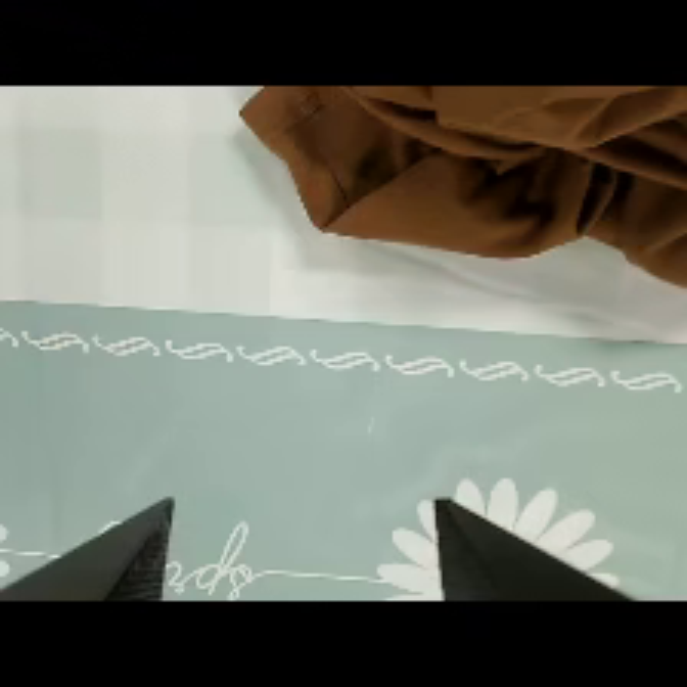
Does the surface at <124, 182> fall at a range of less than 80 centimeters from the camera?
yes
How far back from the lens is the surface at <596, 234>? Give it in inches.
Approximately 12.4 inches.
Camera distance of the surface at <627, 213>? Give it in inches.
I'd estimate 12.0 inches.
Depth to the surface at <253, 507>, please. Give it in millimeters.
The camera is 362 millimeters from the surface at <253, 507>.
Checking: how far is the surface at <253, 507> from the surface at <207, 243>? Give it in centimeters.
Best guess: 13.5 centimeters.
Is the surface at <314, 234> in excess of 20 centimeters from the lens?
yes
